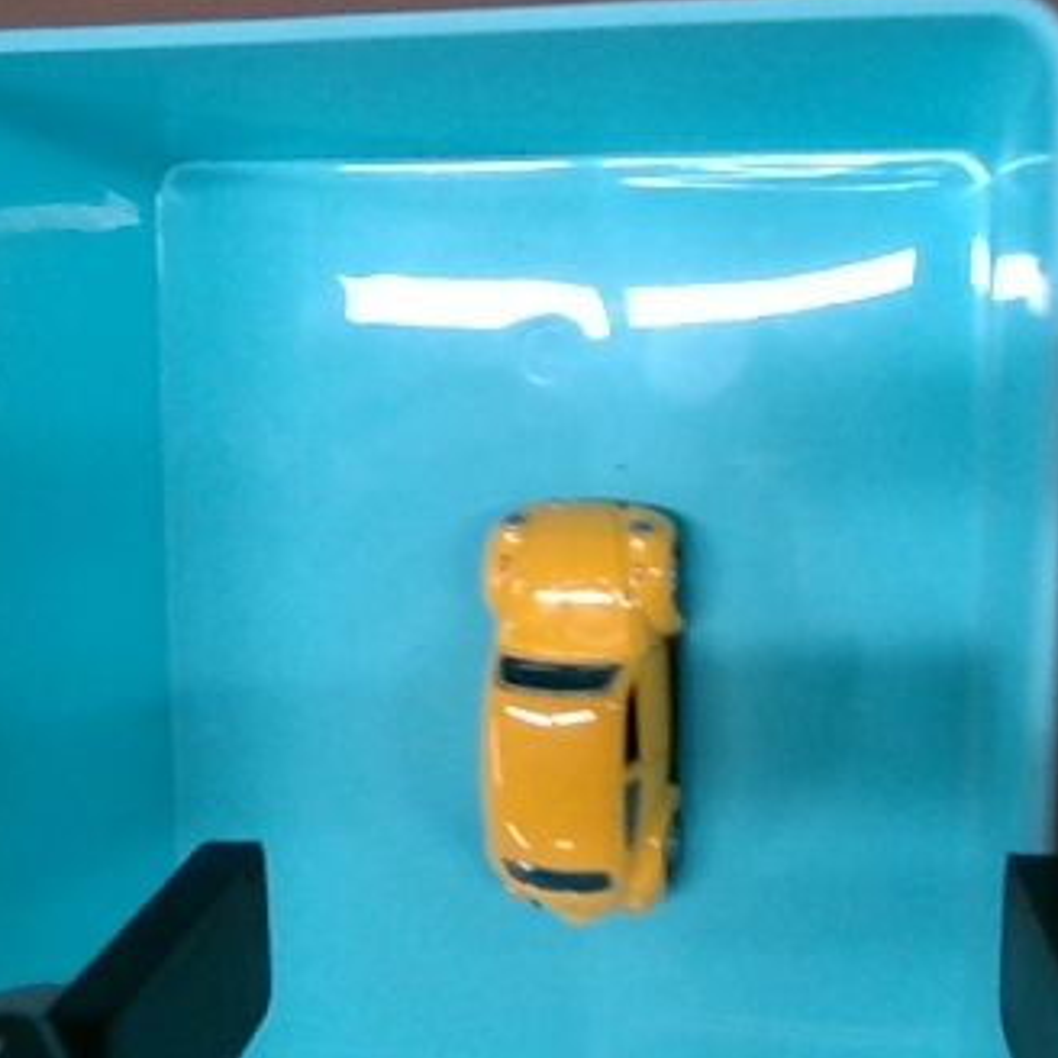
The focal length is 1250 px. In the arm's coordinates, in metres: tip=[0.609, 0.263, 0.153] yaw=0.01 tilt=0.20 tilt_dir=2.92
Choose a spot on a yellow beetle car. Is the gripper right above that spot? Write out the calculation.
Yellow beetle car: pixel (582, 575)
Where the gripper would land: (796, 674)
Gap right in the picture ≈ -0.047 m
Gap up in the picture ≈ 0.028 m
Picture right, in the arm's axes = (cos(yaw), sin(yaw)) = (cos(0.01), sin(0.01)) = (1.000, 0.010)
Picture up, in the arm's axes = (-sin(yaw), cos(yaw)) = (-0.010, 1.000)
Move = gap right · picture right + gap up · picture up = -0.047 · (1.000, 0.010) + 0.028 · (-0.010, 1.000) = (-0.047, 0.028) m
Target = tip + move = (0.609, 0.263) + (-0.047, 0.028) = (0.562, 0.291) m
Length of the move = √((-0.047)² + 0.028²) = 0.055 m
Lined up (within 0.02 m)? 0.055 ≥ 0.02, so no
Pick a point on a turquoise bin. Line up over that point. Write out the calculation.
Turquoise bin: pixel (201, 324)
Where the gripper would land: (796, 674)
Gap right in the picture ≈ -0.159 m
Gap up in the picture ≈ 0.093 m
Picture right, in the arm's axes = (cos(yaw), sin(yaw)) = (cos(0.01), sin(0.01)) = (1.000, 0.010)
Picture up, in the arm's axes = (-sin(yaw), cos(yaw)) = (-0.010, 1.000)
Move = gap right · picture right + gap up · picture up = -0.159 · (1.000, 0.010) + 0.093 · (-0.010, 1.000) = (-0.160, 0.091) m
Target = tip + move = (0.609, 0.263) + (-0.160, 0.091) = (0.449, 0.354) m
Length of the move = √((-0.160)² + 0.091²) = 0.184 m
Lined up already (within 0.02 m)? 0.184 ≥ 0.02, so no
